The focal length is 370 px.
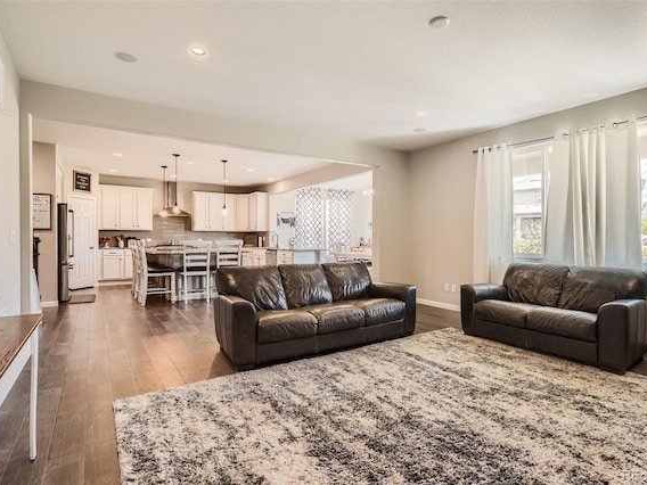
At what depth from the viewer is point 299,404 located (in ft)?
8.03

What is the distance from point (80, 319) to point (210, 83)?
372 cm

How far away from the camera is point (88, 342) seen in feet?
13.1

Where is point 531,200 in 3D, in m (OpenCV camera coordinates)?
(2.80, -0.56, 4.85)

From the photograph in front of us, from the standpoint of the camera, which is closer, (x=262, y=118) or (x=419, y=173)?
(x=262, y=118)

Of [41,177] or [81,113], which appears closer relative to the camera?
[81,113]

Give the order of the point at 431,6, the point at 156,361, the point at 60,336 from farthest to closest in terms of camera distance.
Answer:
the point at 60,336, the point at 156,361, the point at 431,6

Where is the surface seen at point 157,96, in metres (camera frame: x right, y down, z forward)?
(-1.79, -1.59, 4.01)

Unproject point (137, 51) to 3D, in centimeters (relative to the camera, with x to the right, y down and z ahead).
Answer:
(-155, -159, 308)

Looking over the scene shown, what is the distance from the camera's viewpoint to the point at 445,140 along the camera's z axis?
5754 millimetres

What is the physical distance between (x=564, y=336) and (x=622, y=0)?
102 inches

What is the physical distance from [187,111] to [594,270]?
491cm

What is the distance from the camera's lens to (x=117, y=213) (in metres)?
8.99

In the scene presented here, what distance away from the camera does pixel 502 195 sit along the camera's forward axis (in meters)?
4.97

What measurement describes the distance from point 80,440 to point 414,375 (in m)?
2.28

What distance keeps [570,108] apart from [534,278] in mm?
2099

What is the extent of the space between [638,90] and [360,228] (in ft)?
27.0

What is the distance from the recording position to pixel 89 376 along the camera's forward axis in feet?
9.96

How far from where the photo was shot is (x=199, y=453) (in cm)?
190

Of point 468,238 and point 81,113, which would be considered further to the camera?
point 468,238

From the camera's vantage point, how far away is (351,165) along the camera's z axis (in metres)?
6.63

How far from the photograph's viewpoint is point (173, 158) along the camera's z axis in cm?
717

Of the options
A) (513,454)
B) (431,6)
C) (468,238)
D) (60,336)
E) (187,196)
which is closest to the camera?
(513,454)
